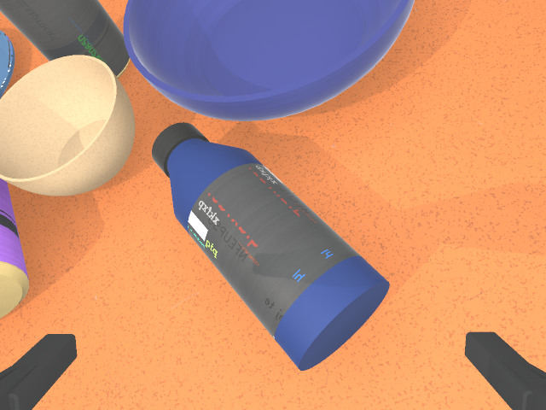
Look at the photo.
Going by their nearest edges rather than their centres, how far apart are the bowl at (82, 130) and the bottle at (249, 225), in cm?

2.7

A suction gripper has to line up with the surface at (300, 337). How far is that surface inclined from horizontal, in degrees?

39

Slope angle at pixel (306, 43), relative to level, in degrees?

0

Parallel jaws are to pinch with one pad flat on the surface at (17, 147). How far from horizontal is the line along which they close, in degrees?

17

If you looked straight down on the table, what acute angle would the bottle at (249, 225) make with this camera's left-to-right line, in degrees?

50

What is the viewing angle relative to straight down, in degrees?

30

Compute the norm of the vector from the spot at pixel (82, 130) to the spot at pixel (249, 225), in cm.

18.5

